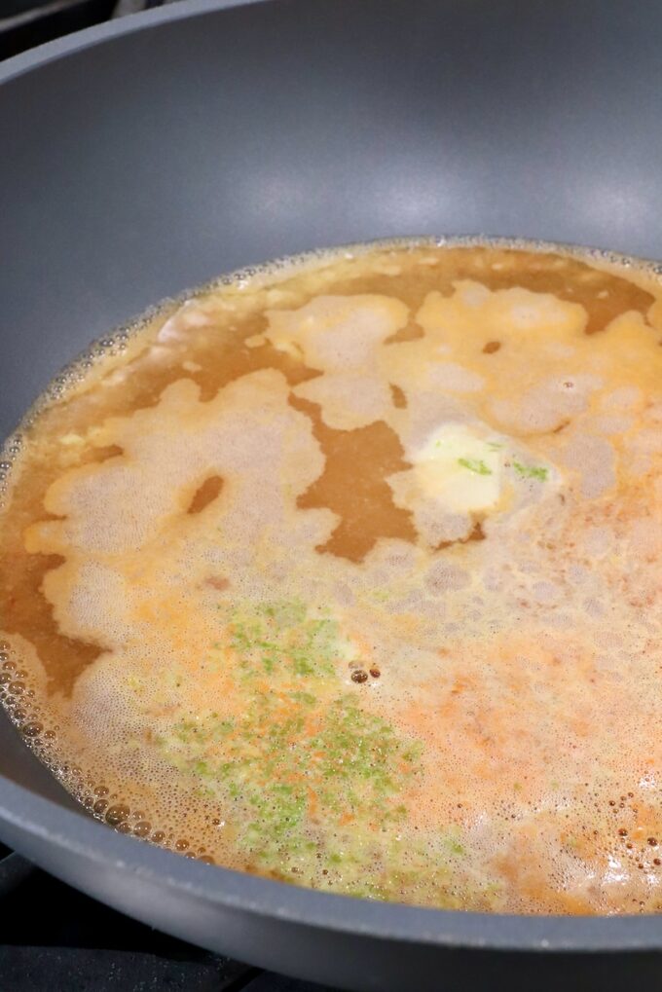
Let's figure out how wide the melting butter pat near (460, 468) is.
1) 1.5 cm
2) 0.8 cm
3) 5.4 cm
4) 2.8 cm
4

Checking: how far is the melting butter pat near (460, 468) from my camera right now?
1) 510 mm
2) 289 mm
1

